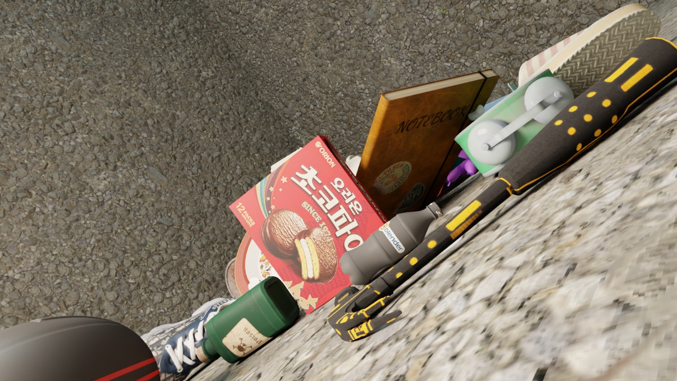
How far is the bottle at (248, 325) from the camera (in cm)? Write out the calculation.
Edges: (199, 359), (290, 293)
Physical size ≈ 13.5 cm
Size in the image = √((290 - 199)² + (359 - 293)²) = 112 px
Focal length ≈ 490 px
Depth = focal length × physical size / size in the image = 490 × 13.5 / 112 = 59.1 cm
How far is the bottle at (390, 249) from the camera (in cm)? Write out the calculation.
Edges: (346, 274), (439, 207)
Physical size ≈ 11.0 cm
Size in the image = √((439 - 346)² + (274 - 207)²) = 115 px
Depth = focal length × physical size / size in the image = 490 × 11.0 / 115 = 46.9 cm
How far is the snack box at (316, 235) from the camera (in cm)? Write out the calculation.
Edges: (268, 174), (350, 284)
Physical size ≈ 15.7 cm
Size in the image = √((350 - 268)² + (284 - 174)²) = 137 px
Depth = focal length × physical size / size in the image = 490 × 15.7 / 137 = 56.2 cm
